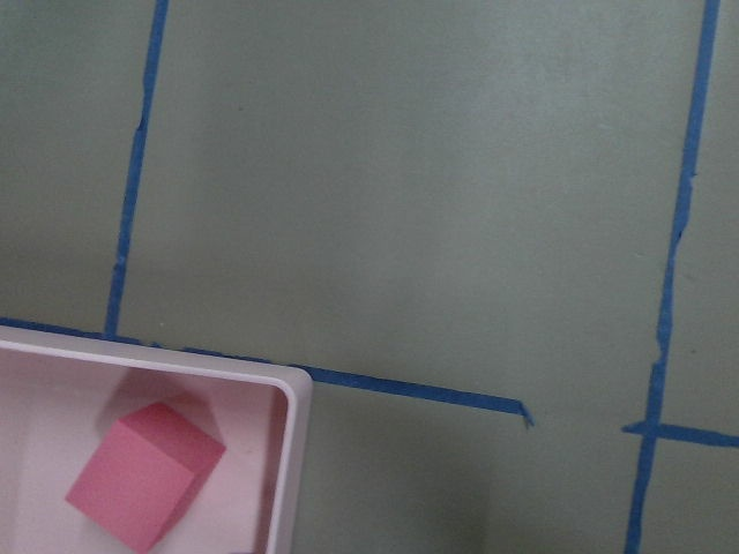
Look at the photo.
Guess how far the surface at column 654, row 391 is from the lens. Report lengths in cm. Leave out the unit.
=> 37.2
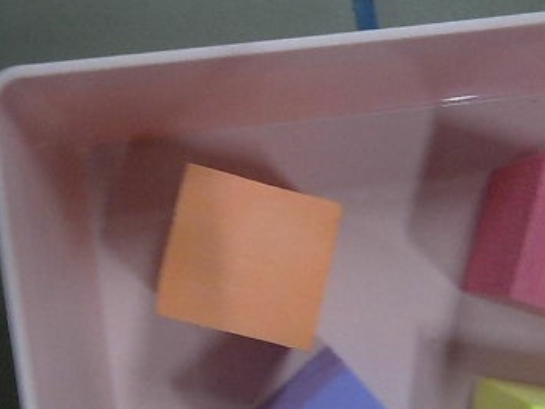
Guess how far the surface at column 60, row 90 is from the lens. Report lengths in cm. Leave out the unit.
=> 25.3
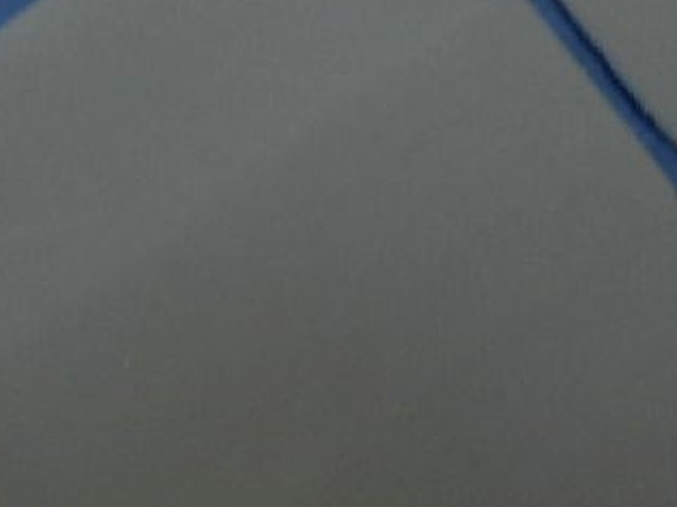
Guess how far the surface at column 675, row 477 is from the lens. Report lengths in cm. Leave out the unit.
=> 27.4
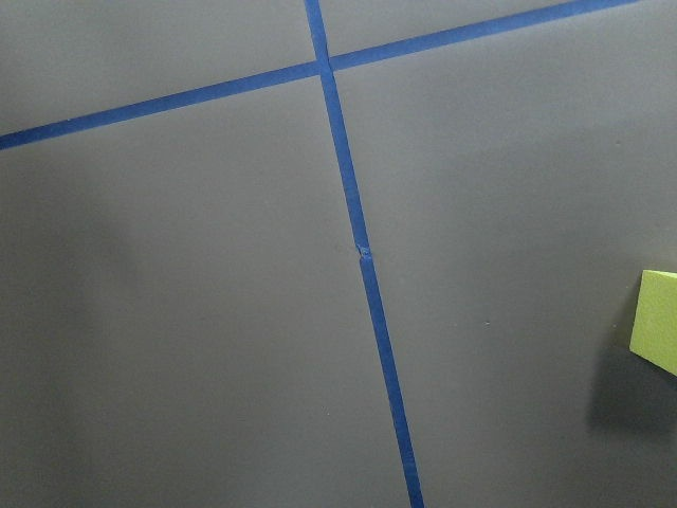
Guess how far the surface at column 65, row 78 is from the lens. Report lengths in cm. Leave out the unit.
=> 35.4
